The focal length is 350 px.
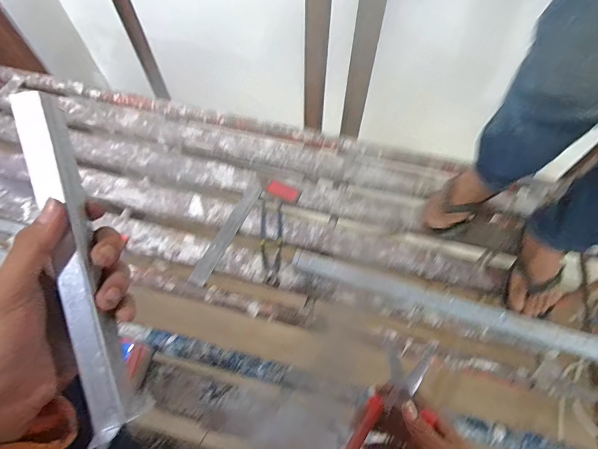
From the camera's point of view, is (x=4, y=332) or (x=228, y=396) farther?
(x=228, y=396)

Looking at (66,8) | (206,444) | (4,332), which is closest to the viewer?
(4,332)

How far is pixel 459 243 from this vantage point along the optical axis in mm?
775

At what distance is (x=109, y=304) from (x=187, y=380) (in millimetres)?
497

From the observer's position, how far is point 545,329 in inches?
26.56

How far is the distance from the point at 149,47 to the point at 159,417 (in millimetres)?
1782

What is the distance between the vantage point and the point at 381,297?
2.393 ft

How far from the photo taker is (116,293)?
0.243 metres

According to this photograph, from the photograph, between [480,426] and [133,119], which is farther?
[133,119]

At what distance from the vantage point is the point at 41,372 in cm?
23.4

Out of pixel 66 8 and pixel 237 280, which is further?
pixel 66 8

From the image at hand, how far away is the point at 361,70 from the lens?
147.7 centimetres

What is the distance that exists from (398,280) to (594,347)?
38.4 cm

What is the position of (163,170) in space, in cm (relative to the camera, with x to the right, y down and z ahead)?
(-33.8, -13.6, 88.7)

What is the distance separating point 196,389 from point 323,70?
138.3cm

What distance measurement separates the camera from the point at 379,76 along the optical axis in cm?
146.0

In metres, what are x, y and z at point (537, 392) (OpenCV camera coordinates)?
(1.334, 0.936, 1.908)

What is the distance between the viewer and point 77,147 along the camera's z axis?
891mm

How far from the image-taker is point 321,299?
2.430 ft

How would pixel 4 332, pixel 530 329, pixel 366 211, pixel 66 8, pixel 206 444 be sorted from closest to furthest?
pixel 4 332 < pixel 206 444 < pixel 530 329 < pixel 366 211 < pixel 66 8

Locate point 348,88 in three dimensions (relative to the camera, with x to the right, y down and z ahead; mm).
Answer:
(225, -614, 1570)

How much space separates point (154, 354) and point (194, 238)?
24.8 centimetres

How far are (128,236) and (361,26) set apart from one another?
3.753 feet
